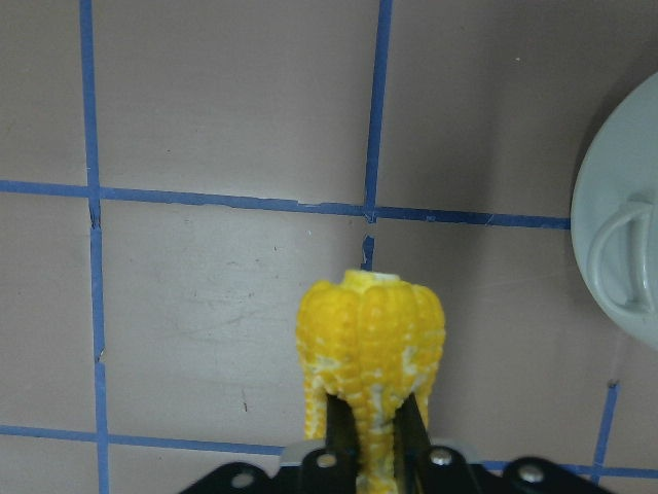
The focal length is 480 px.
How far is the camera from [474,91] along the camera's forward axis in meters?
0.387

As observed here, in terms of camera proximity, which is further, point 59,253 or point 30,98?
point 59,253

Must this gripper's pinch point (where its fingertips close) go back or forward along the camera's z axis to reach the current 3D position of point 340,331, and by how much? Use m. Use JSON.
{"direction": "back", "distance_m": 0.024}

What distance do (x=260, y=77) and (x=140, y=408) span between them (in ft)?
1.062

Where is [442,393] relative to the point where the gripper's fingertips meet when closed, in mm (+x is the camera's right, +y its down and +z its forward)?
(91, 78, 285)

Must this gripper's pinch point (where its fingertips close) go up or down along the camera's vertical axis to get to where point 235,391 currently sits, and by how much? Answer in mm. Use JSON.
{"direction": "down", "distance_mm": 77}

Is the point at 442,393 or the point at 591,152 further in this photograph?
the point at 442,393

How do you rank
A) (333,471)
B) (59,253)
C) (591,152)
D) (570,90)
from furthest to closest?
1. (59,253)
2. (570,90)
3. (591,152)
4. (333,471)

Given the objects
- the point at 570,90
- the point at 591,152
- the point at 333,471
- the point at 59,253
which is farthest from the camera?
the point at 59,253

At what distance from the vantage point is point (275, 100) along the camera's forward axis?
392 mm

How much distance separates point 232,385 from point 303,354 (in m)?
0.326

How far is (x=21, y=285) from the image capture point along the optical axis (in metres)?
0.431

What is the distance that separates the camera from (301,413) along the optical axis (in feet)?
1.485

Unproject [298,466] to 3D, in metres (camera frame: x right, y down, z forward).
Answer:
(-0.008, 0.054, 0.119)

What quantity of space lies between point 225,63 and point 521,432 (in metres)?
0.426

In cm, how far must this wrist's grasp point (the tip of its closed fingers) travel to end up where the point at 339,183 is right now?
27.0

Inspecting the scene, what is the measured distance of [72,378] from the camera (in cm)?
44.9

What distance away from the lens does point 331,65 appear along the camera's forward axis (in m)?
0.385

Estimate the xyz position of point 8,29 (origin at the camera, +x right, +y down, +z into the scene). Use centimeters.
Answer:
(-26.2, -17.8, 38.4)

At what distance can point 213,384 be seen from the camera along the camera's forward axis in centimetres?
44.8

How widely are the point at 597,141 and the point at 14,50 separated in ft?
1.535

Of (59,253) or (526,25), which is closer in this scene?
(526,25)

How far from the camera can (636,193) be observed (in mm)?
300

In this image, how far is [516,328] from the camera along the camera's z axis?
43.1 centimetres

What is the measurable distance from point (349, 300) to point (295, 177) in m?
0.277

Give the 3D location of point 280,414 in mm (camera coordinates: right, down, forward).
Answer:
(-49, 157, 453)
